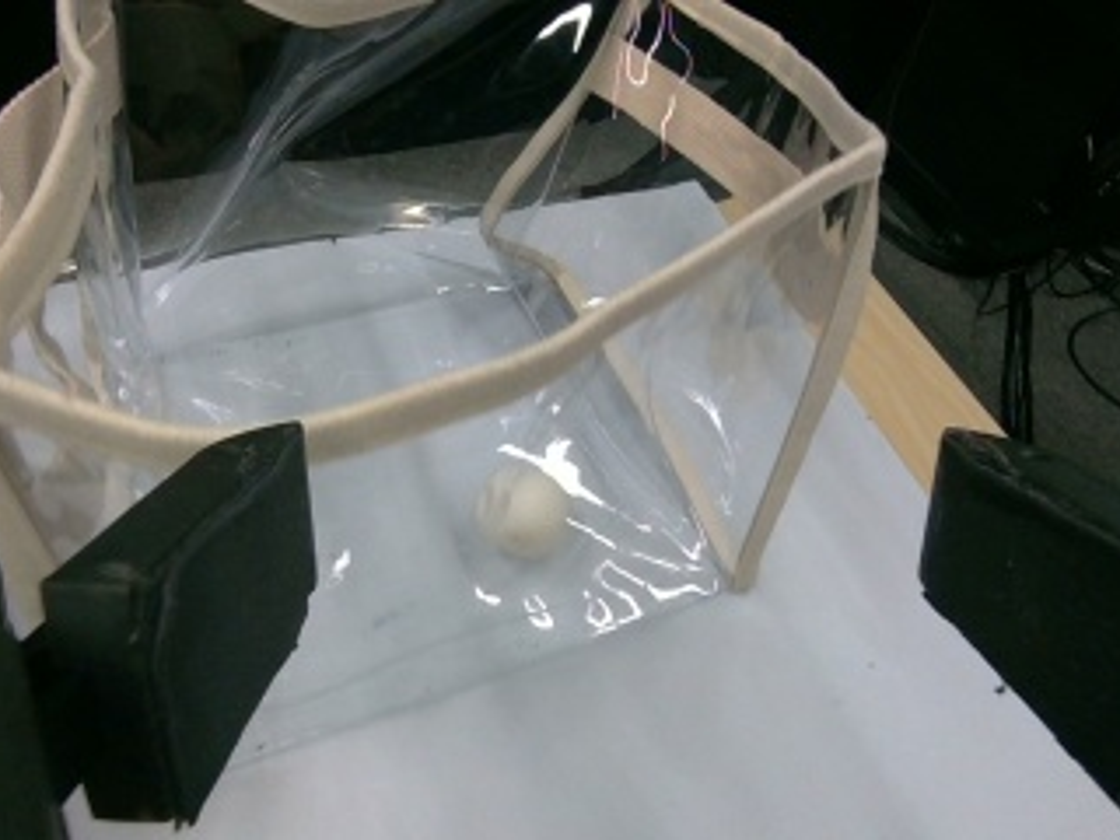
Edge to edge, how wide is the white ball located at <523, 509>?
4.2 centimetres
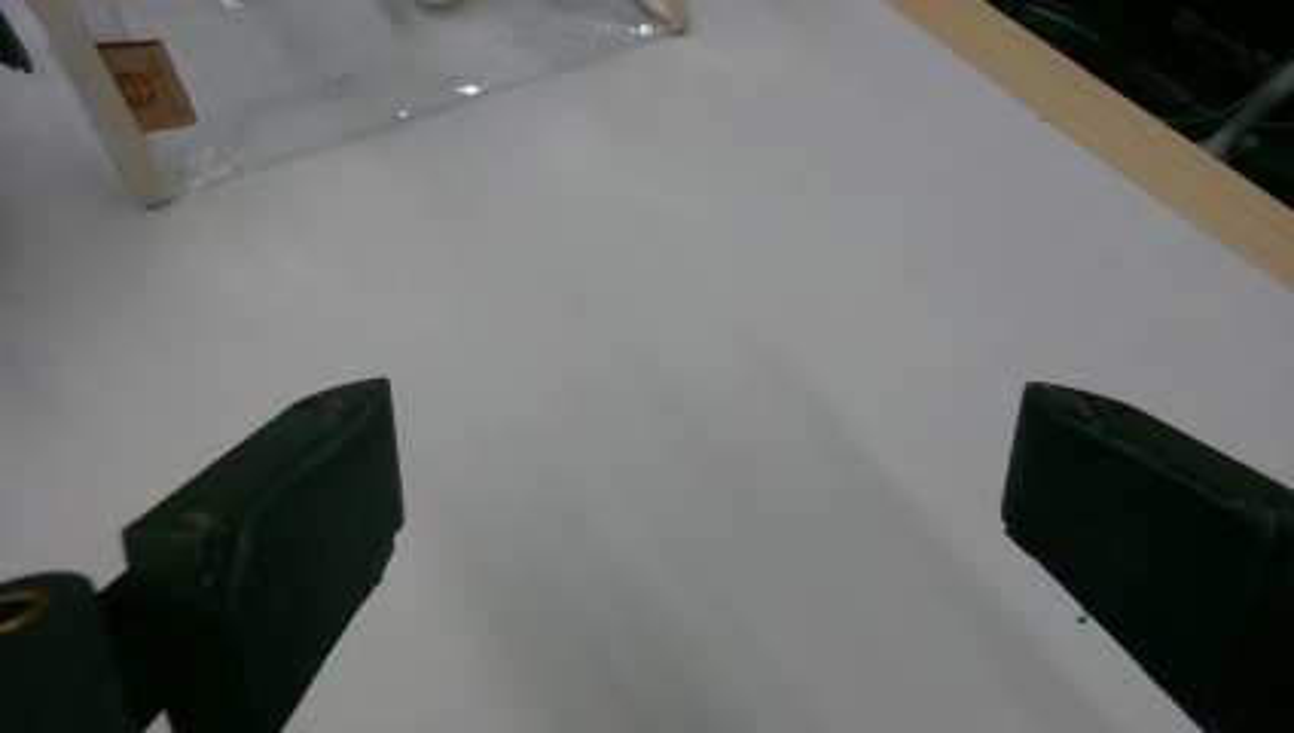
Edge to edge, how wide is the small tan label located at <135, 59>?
1.9 centimetres
